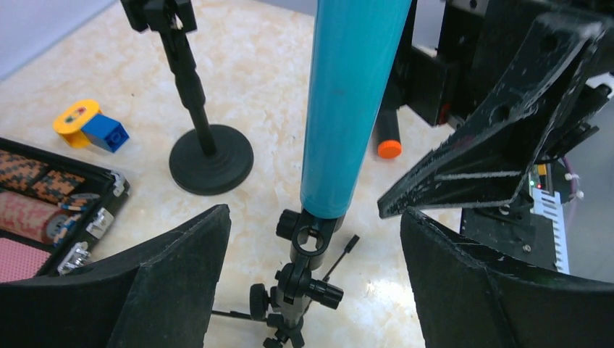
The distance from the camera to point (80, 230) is 13 inches.
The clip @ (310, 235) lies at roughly 7 inches from the camera.
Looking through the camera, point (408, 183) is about 7 inches away.
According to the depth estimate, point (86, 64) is 20 inches from the camera.
